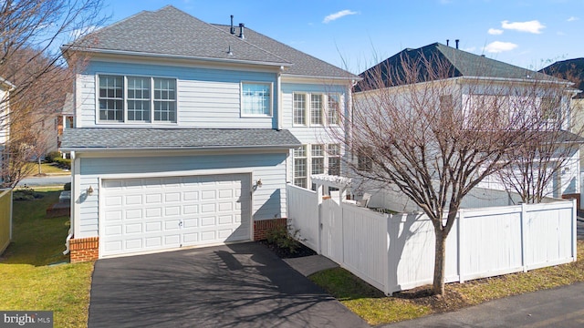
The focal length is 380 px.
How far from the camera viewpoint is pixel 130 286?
8844 mm

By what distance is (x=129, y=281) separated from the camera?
30.2 ft

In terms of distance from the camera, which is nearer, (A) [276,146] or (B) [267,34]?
(A) [276,146]

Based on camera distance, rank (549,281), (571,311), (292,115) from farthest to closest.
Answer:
(292,115)
(549,281)
(571,311)

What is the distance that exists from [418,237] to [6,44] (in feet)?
31.5

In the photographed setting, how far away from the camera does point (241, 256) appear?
36.7 ft

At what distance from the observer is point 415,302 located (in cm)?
779

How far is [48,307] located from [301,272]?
5.47 metres

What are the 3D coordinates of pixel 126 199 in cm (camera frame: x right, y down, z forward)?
(-494, 105, 1138)

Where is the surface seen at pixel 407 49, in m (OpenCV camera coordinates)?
(7.14, -7.08, 23.56)

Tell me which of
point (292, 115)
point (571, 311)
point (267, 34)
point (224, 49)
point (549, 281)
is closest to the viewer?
point (571, 311)

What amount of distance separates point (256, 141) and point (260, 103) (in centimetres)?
186

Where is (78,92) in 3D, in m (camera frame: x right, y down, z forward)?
(-6.24, -2.10, 11.16)

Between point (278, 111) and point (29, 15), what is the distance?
7949mm

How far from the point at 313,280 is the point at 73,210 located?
696 cm

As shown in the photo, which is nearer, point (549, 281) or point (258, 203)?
point (549, 281)

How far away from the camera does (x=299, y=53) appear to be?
20.3m

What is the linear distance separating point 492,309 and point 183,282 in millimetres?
6713

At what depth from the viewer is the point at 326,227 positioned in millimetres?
10758

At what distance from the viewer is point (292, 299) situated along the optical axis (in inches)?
315

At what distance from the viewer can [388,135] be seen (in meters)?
7.51

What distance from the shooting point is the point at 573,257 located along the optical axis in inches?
405
